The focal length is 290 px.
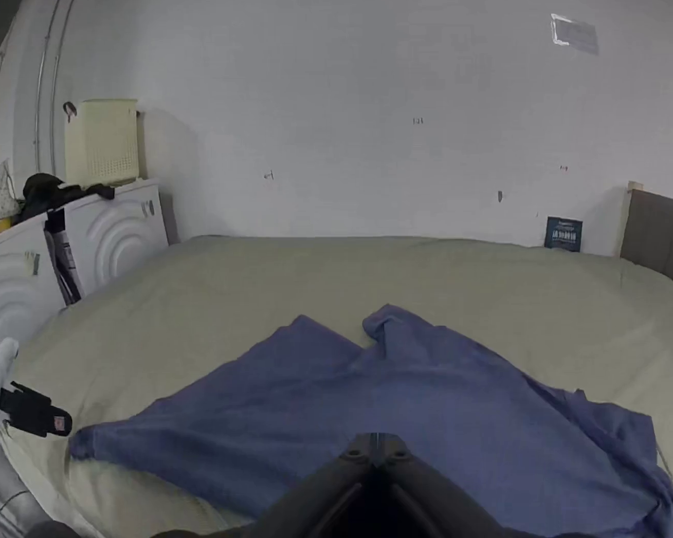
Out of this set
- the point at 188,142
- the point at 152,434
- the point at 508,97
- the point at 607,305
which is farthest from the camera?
the point at 188,142

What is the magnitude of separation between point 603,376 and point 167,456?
24.19 inches

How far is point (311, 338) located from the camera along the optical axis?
466 millimetres

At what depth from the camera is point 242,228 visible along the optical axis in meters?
1.40

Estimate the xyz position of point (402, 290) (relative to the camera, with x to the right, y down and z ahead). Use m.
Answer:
(0.147, 0.046, 0.637)

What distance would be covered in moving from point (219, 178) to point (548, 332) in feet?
4.75

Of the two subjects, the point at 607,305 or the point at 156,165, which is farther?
the point at 156,165

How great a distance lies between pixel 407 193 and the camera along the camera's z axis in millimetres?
1130

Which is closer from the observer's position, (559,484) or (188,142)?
(559,484)

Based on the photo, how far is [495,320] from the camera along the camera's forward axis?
48.5cm

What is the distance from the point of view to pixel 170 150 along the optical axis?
54.29 inches

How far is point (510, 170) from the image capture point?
3.217 ft

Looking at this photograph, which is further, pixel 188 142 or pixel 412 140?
pixel 188 142

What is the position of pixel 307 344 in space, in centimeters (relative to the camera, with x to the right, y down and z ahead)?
(-4.8, 11.7, 45.2)

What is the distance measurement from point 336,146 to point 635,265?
127.4cm

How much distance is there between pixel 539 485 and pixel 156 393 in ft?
1.69

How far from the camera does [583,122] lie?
2.636 feet

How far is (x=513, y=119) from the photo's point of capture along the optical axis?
0.91 m

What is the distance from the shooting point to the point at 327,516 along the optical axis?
5.5 centimetres

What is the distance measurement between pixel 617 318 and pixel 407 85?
1.05m

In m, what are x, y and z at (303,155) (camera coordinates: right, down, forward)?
(-0.149, -0.482, 1.200)

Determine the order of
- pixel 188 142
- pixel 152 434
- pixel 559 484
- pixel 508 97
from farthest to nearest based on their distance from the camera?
pixel 188 142, pixel 508 97, pixel 152 434, pixel 559 484

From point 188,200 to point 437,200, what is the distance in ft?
4.08
